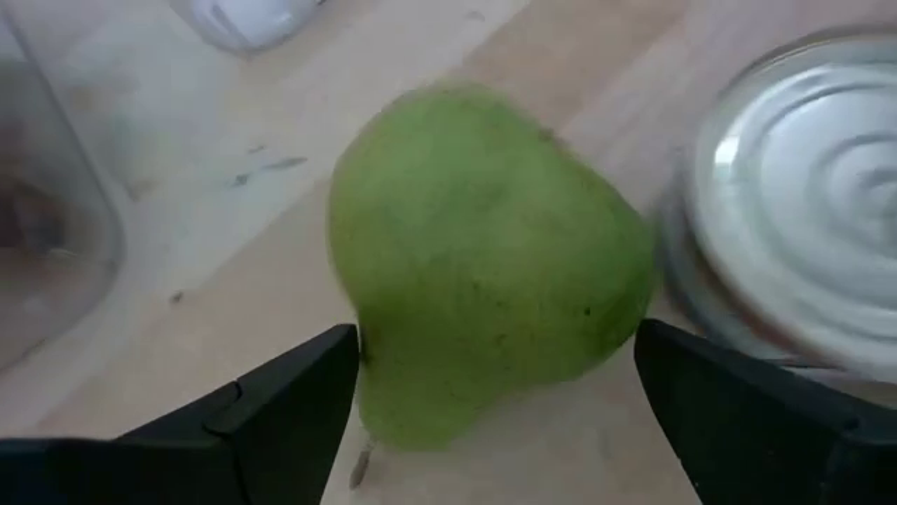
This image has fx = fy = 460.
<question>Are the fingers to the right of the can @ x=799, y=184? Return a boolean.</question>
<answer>false</answer>
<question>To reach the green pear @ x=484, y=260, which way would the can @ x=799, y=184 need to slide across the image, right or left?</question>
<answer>left</answer>
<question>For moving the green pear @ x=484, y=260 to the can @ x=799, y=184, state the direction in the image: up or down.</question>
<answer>up</answer>
